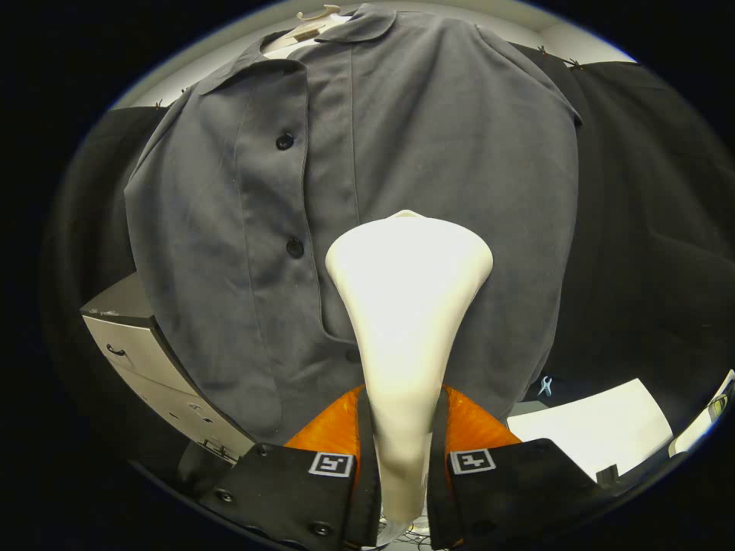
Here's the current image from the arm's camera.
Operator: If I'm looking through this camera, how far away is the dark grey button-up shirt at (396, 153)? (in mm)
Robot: About 171 millimetres.
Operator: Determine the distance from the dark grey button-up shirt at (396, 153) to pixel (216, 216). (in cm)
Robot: About 17.9 centimetres.
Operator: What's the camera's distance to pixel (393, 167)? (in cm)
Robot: About 17.5 centimetres.
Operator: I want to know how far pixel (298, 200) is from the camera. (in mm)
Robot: About 186 millimetres.
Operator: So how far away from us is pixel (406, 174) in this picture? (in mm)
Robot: About 173 millimetres.
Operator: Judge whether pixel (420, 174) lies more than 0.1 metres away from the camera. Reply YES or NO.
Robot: YES.
